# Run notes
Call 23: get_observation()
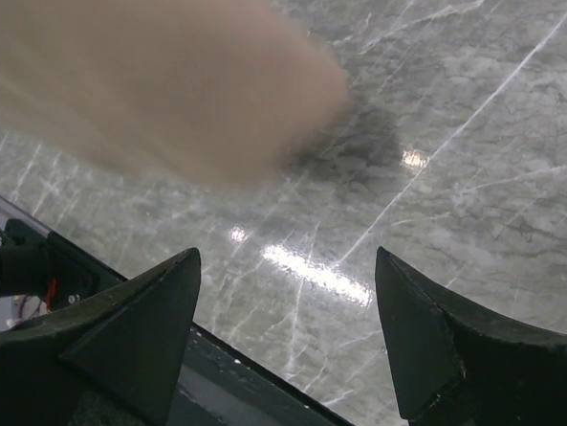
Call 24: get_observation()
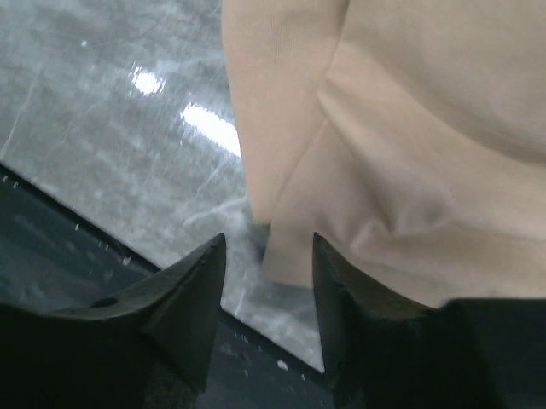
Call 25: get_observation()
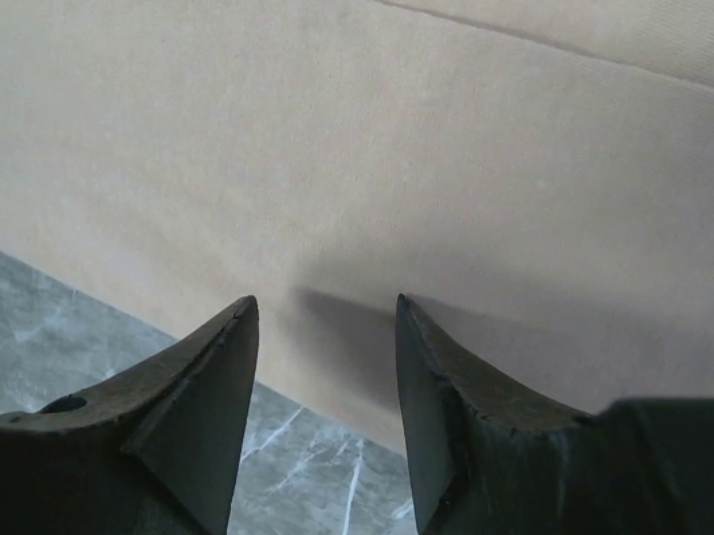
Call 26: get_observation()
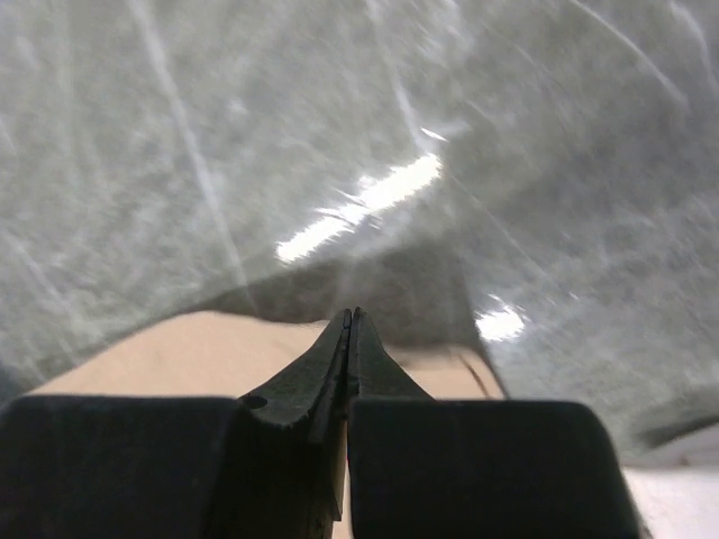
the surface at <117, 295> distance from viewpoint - 294 millimeters
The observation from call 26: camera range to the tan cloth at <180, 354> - 284 millimeters
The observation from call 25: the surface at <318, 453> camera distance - 189 millimeters
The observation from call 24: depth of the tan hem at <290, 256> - 170 millimeters
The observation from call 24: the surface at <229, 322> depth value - 186 millimeters
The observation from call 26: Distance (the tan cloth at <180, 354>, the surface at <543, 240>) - 229 millimeters
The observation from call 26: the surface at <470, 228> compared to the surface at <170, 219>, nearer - the surface at <470, 228>
